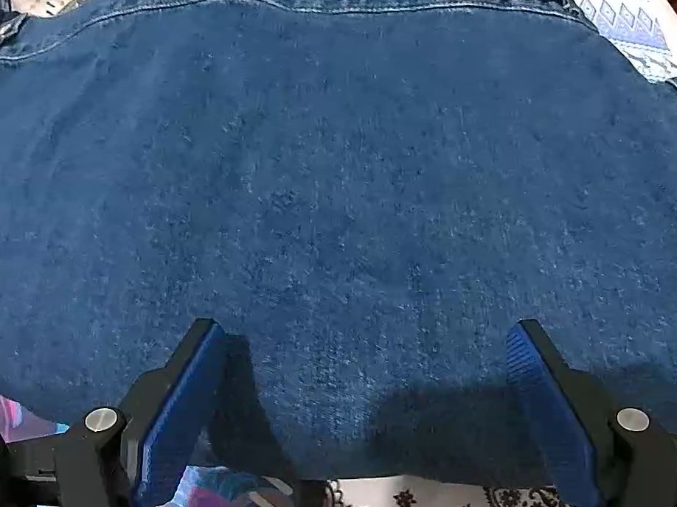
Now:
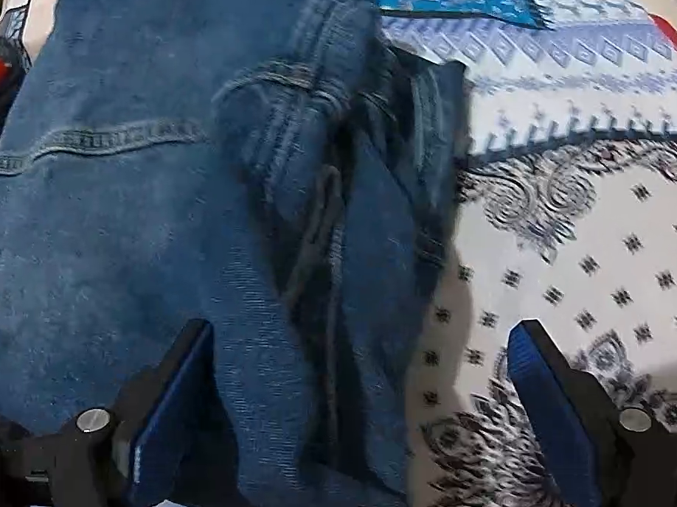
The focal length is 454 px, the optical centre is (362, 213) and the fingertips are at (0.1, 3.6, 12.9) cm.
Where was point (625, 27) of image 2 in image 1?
[664, 85]
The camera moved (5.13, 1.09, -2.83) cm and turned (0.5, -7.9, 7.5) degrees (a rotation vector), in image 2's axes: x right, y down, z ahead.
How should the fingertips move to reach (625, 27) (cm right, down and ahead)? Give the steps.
In image 1: (664, 85)
Lens distortion: too large to triangulate
Estimated depth: about 24.5 cm
Right of the camera: about 17.4 cm
Down from the camera: about -12.3 cm
Offset = (right, down, depth) - fingertips = (17.4, -12.3, 24.5) - (0.1, 3.6, 12.9) = (17.3, -15.9, 11.6) cm
Between the fingers? no
